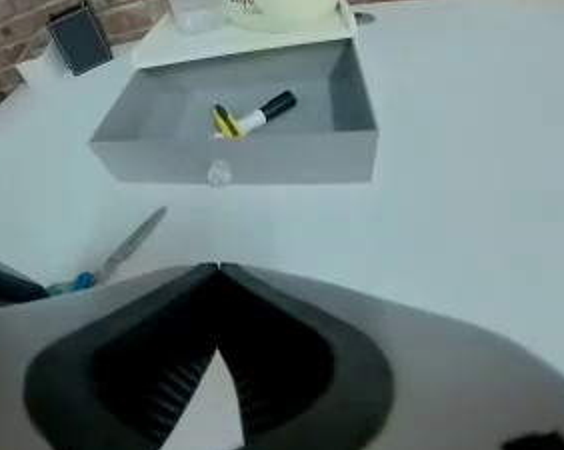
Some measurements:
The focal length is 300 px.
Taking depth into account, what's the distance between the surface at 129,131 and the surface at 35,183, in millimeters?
154 mm
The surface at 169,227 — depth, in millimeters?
245 mm
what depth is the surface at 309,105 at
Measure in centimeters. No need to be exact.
29 cm
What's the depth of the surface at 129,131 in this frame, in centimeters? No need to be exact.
27 cm
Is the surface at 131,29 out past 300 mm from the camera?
yes
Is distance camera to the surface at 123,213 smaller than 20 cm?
no
